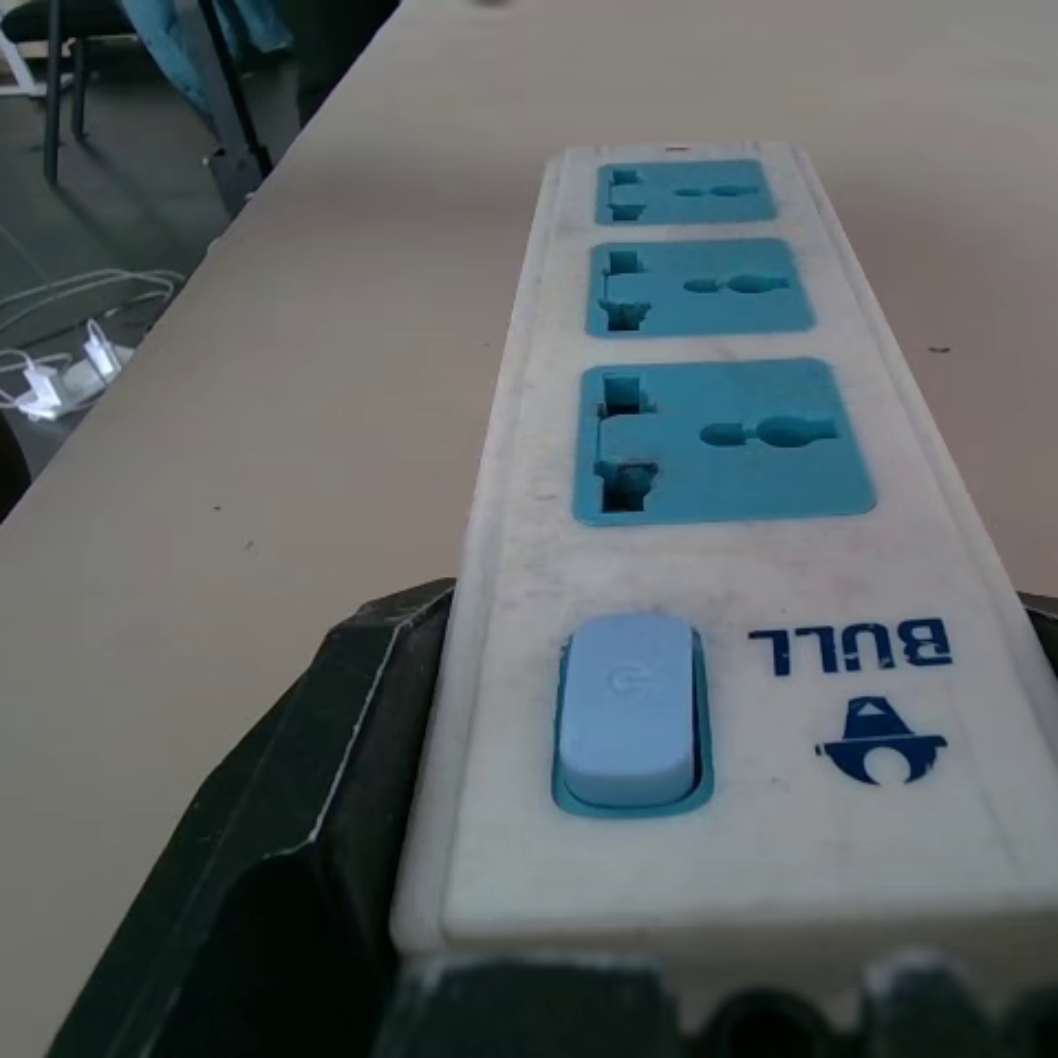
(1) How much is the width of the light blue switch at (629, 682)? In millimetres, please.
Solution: 11 millimetres
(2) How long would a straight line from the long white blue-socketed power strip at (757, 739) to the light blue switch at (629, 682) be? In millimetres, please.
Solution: 11 millimetres
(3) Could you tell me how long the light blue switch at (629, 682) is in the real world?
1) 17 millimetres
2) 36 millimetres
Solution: 1
